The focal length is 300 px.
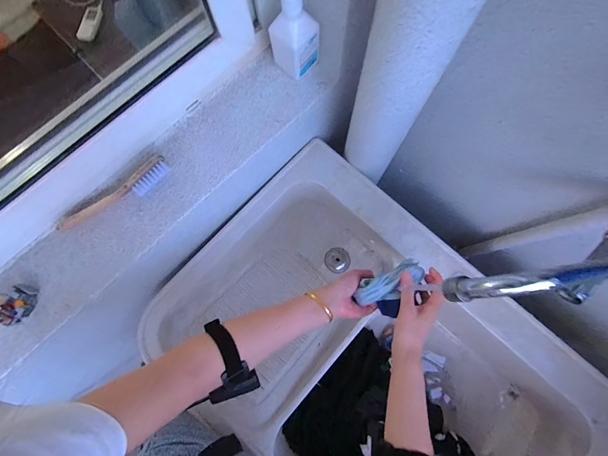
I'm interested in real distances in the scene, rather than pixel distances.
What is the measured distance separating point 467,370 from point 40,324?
883mm

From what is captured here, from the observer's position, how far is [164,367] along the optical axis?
0.339 metres

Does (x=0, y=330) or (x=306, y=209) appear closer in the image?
(x=0, y=330)

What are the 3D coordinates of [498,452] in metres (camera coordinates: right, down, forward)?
(0.445, 0.514, 0.686)

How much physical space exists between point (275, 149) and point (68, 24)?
46.75 inches

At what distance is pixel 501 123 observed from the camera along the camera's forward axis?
1.564ft

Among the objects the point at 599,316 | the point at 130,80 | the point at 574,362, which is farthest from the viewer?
the point at 599,316

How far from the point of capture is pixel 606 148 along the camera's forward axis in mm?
388

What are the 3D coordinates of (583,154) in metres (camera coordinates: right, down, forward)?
(0.389, -0.103, 0.418)

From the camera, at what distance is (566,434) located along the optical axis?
588 mm

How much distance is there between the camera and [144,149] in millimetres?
531

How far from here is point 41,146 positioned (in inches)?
17.21

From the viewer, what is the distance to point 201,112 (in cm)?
55.6

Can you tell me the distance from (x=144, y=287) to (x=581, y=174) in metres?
0.769

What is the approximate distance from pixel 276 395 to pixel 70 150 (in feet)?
1.877

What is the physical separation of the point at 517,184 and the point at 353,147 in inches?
12.22

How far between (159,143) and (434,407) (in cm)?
82.3

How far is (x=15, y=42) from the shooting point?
3.746ft

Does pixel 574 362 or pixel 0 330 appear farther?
pixel 574 362

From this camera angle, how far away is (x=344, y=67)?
1.772 feet

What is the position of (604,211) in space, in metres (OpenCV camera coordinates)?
(0.427, -0.024, 0.426)

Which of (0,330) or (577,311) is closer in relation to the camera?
(0,330)

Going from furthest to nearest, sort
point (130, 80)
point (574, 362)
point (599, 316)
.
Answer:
1. point (599, 316)
2. point (574, 362)
3. point (130, 80)
